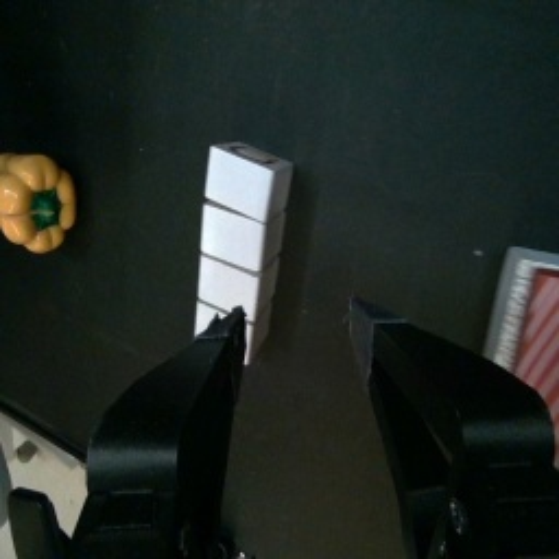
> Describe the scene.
A black gripper is open above a dark surface, with a row of four white blocks near its left finger. A yellow-orange bell pepper with a green stem sits at the left edge. At the right edge, partly out of view, is a flat item with a red striped area and a pale grey border.
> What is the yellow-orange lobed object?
A bell pepper, possibly a toy
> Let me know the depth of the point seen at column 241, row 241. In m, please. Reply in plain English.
That's 0.182 metres.
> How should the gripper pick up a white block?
Line the fingers up with the two opposite outer sides of one block and close gently, so the neighbouring blocks aren't disturbed.
